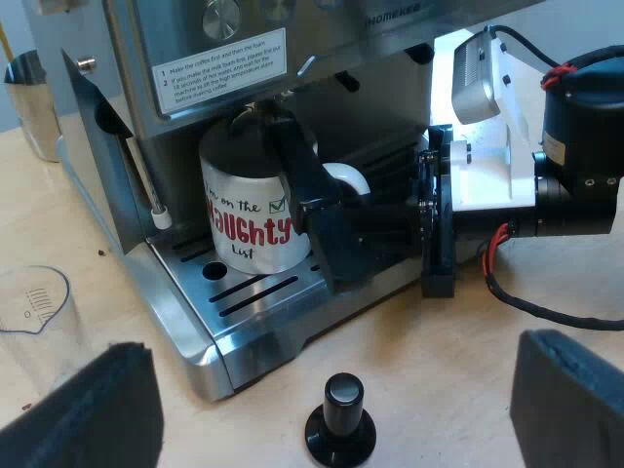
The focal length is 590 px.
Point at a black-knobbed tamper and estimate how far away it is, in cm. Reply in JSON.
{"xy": [340, 418], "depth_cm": 37.3}
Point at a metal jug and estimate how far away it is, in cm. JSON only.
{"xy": [35, 101], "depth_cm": 56.4}
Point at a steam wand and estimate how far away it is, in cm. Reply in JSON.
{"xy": [150, 185], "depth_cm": 41.9}
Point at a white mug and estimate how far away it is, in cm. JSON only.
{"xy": [248, 211], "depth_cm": 40.1}
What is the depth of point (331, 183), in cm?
30.3
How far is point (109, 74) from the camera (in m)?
0.278
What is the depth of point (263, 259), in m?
0.435
